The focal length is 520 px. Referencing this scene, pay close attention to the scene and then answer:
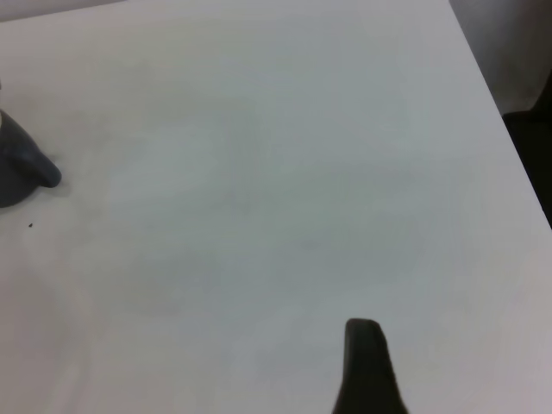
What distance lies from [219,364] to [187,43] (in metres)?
0.403

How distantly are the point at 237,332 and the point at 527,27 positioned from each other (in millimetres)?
769

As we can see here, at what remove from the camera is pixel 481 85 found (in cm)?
58.9

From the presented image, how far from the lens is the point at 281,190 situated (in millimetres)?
543

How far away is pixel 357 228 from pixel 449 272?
9.3 cm

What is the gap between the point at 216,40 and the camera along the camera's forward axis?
2.166ft

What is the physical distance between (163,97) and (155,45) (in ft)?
0.292

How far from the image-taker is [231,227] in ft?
1.726

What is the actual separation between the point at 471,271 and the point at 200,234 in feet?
0.850

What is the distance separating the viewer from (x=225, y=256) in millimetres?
511

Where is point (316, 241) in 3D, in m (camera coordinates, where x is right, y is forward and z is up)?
(0.045, 0.511, -0.029)

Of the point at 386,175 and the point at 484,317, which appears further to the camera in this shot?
the point at 386,175

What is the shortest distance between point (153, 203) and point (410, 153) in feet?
0.900

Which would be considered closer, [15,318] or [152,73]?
[15,318]

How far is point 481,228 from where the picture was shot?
1.651 feet

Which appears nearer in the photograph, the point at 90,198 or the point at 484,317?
the point at 484,317

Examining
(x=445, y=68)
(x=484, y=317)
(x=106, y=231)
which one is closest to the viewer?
(x=484, y=317)

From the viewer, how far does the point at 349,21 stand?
25.88 inches

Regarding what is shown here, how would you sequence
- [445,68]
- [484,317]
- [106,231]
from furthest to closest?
[445,68]
[106,231]
[484,317]

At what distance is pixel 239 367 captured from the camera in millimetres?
456

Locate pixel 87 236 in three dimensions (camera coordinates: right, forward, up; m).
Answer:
(-0.186, 0.534, -0.026)

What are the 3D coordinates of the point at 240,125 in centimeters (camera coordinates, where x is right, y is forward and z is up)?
(-3.5, 59.0, 9.7)

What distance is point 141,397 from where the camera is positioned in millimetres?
450
